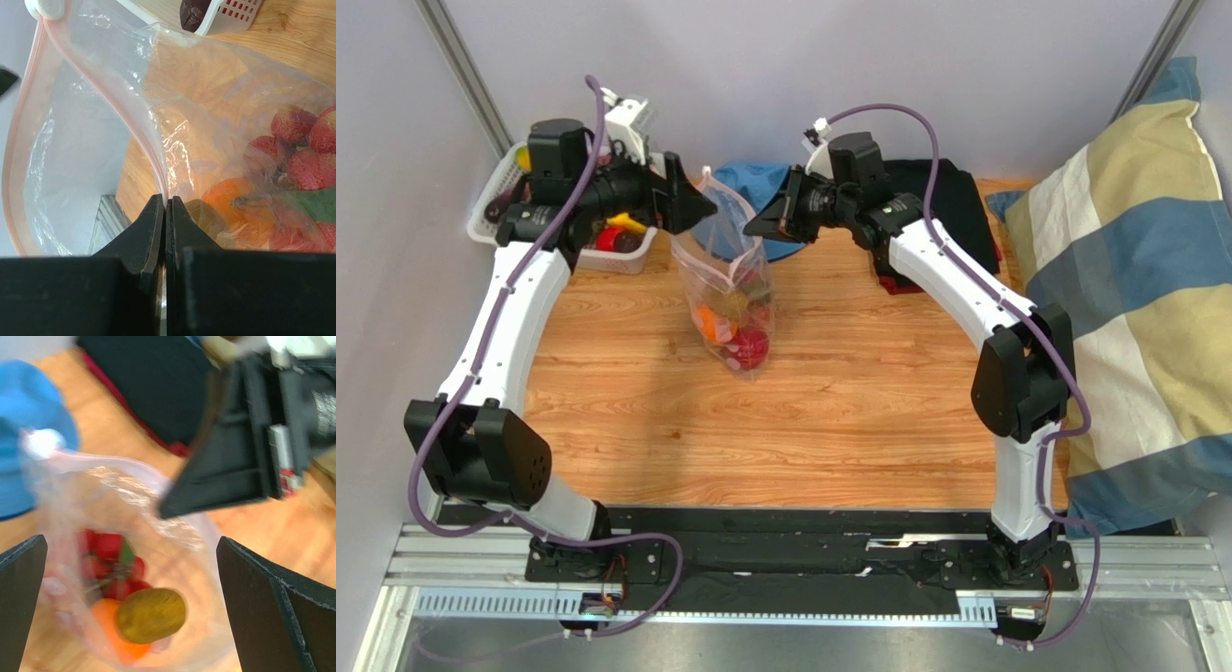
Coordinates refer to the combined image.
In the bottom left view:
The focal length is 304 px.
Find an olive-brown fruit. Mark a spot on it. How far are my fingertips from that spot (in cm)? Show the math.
Where the fingertips would meet: at (131, 545), depth ≈ 14.9 cm
Olive-brown fruit: at (150, 615), depth ≈ 27.2 cm
Forward = object depth − fingertip depth = 27.2 − 14.9 = 12.3 cm
Right of the fingertips ≈ 1.6 cm
Down from the fingertips ≈ 7.8 cm
Total distance = √(forward² + right² + down²) = √(12.3² + 1.6² + 7.8²) = 14.7 cm
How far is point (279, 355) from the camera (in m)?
0.178
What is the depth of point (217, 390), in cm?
21.8
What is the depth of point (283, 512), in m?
0.611
